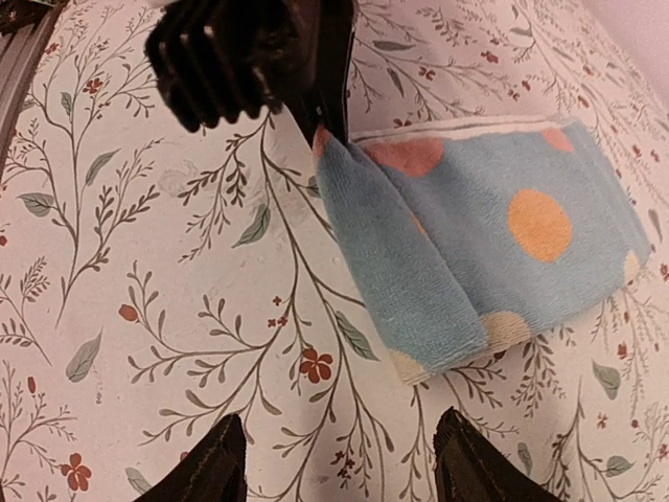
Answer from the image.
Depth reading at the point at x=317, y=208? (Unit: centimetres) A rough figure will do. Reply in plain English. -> The estimated depth of the point at x=317, y=208 from the camera is 18 centimetres.
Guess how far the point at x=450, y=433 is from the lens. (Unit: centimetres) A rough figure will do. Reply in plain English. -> In camera coordinates, the point at x=450, y=433 has a depth of 8 centimetres.
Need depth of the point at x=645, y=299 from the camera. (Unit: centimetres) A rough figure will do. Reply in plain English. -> The point at x=645, y=299 lies at roughly 19 centimetres from the camera.
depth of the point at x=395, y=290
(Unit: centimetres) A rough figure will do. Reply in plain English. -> The photo places the point at x=395, y=290 at a depth of 14 centimetres.
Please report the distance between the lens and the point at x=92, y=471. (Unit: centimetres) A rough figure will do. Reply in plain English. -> Judging by eye, the point at x=92, y=471 is 12 centimetres from the camera.
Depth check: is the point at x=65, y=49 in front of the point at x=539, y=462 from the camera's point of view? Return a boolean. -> false
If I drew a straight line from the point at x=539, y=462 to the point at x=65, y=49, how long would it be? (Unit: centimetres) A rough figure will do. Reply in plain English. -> The distance from the point at x=539, y=462 to the point at x=65, y=49 is 44 centimetres.
